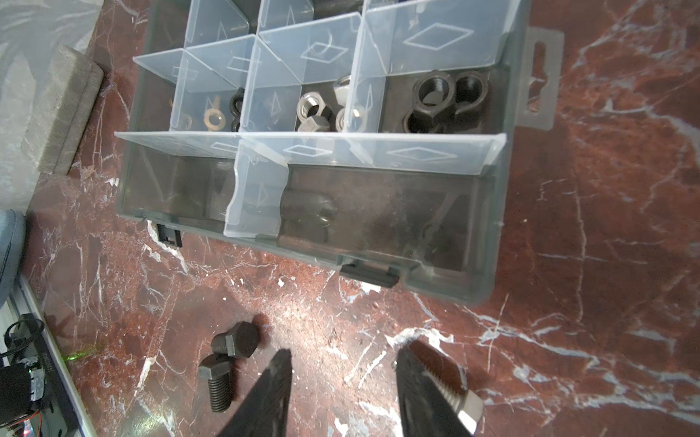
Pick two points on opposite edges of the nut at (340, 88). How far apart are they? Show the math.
True span ≈ 2.1 cm
Endpoints: (338, 104), (342, 76)
Span in pixels = √((342 − 338)² + (104 − 76)²) = 28 px
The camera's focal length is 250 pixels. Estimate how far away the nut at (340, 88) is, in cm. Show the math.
Distance = focal length × true span / span in pixels = 250 × 2.1 / 28 = 18.8 cm
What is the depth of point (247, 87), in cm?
15.9
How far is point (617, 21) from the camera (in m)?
0.135
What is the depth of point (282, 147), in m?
0.165
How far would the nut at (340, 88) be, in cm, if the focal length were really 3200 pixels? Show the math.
Distance = focal length × true span / span in pixels = 3200 × 2.1 / 28 = 240.0 cm
